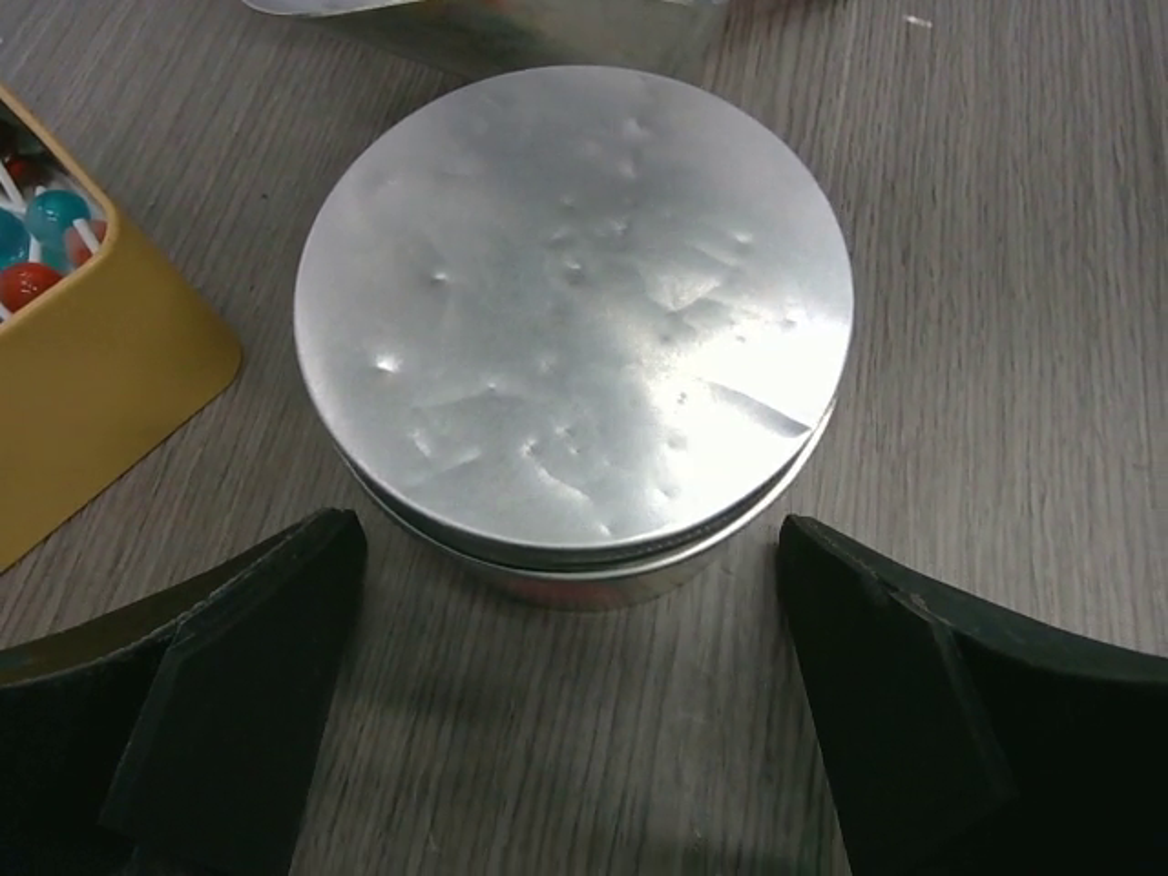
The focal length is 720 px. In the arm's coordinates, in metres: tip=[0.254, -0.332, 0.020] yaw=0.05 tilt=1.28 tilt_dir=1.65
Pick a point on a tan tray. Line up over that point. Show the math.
Tan tray: at (110, 382)
Spot straight below the gripper: (569, 529)
Error right in the image ≈ -0.093 m
Error up in the image ≈ 0.027 m
Image right, in the arm's axes = (cos(yaw), sin(yaw)) = (cos(0.05), sin(0.05)) = (0.999, 0.050)
Image up, in the arm's axes = (-sin(yaw), cos(yaw)) = (-0.050, 0.999)
Move = error right × image right + error up × image up = -0.093 × (0.999, 0.050) + 0.027 × (-0.050, 0.999) = (-0.094, 0.022) m
Target = tip + move = (0.254, -0.332) + (-0.094, 0.022) = (0.160, -0.310) m
Length of the move = √((-0.094)² + 0.022²) = 0.097 m
Lined up already (within 0.02 m)? 0.097 ≥ 0.02, so no
